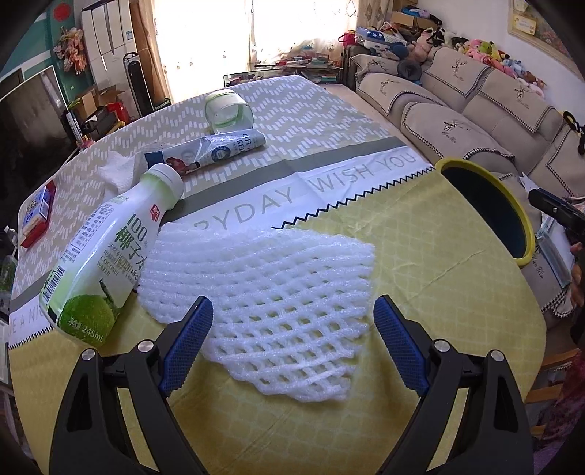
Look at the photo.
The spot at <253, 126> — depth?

Approximately 258 millimeters.

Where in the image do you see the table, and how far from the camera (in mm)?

<420, 248>, 154 millimeters

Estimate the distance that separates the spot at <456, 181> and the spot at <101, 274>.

Approximately 503 millimeters.

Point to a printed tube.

<208, 151>

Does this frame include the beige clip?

No.

